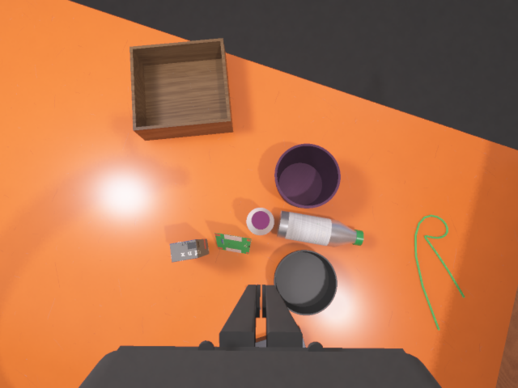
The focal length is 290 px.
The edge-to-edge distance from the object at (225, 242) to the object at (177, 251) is 1.9cm.
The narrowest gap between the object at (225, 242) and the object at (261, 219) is 1.1cm.
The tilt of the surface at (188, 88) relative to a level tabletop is 0°.
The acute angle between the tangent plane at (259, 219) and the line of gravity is 90°.
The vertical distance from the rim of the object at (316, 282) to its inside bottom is 4.0cm.
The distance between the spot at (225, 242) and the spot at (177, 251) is 9.6cm.
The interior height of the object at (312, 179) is 8.4cm.
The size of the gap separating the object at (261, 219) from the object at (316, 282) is 5.5cm.
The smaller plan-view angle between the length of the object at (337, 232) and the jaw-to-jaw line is 10°.
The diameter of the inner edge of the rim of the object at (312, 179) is 10.8cm.
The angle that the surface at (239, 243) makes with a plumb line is 19°.
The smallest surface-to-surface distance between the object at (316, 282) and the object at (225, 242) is 6.0cm.
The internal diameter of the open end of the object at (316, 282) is 11.0cm.
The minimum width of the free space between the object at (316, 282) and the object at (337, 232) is 1.4cm.
